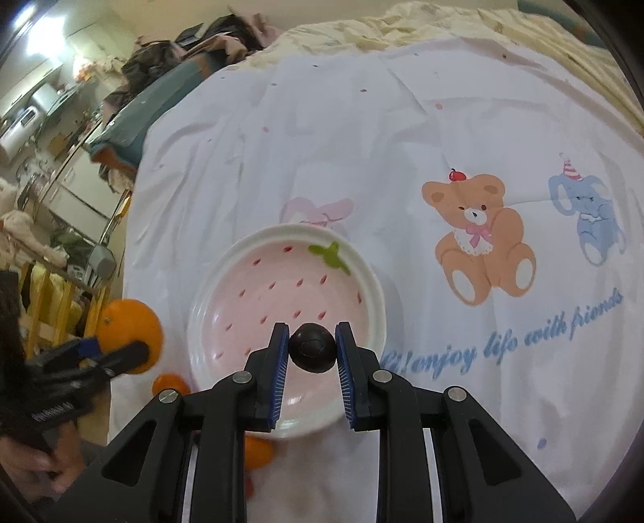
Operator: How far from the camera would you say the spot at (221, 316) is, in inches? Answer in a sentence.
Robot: The distance between the lens and the spot at (221, 316) is 10 in.
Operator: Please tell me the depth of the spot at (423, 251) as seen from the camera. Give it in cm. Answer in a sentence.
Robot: From the lens, the spot at (423, 251) is about 19 cm away.
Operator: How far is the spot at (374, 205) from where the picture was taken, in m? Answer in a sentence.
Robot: Looking through the camera, the spot at (374, 205) is about 0.24 m away.
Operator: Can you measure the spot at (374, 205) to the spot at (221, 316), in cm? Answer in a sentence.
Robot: distance from the spot at (374, 205) to the spot at (221, 316) is roughly 20 cm
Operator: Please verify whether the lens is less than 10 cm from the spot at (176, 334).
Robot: nope
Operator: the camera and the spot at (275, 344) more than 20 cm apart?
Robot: nope
